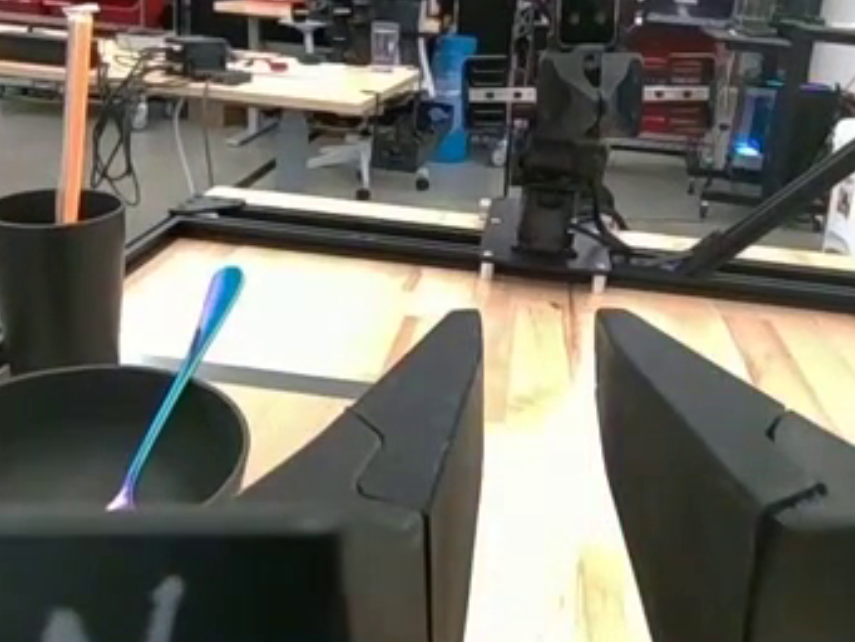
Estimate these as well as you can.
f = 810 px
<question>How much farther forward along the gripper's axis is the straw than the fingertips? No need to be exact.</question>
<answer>0.29 m</answer>
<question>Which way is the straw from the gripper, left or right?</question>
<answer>left</answer>
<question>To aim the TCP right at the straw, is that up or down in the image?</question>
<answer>up</answer>
